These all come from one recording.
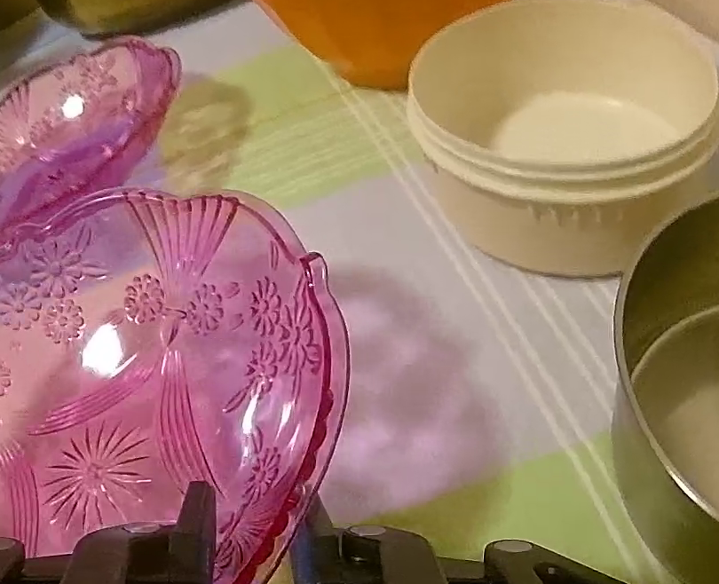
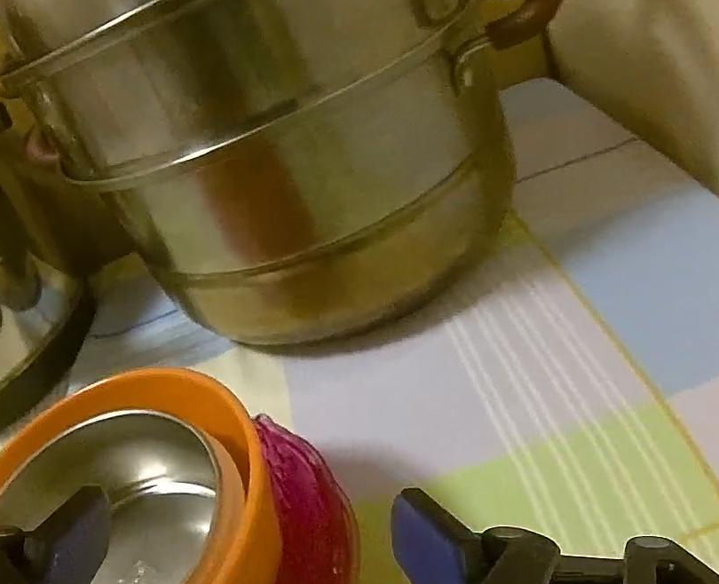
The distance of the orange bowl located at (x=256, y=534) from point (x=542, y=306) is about 227 millimetres.
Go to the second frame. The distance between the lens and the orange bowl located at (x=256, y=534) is 196 millimetres.
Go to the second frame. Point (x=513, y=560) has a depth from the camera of 86 millimetres.
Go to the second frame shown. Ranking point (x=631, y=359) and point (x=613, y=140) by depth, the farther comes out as point (x=613, y=140).
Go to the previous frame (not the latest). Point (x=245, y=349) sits 173 millimetres from the camera.
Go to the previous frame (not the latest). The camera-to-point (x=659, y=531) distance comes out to 137 millimetres.
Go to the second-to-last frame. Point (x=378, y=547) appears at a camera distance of 88 millimetres.
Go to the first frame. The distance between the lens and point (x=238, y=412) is 167 millimetres.
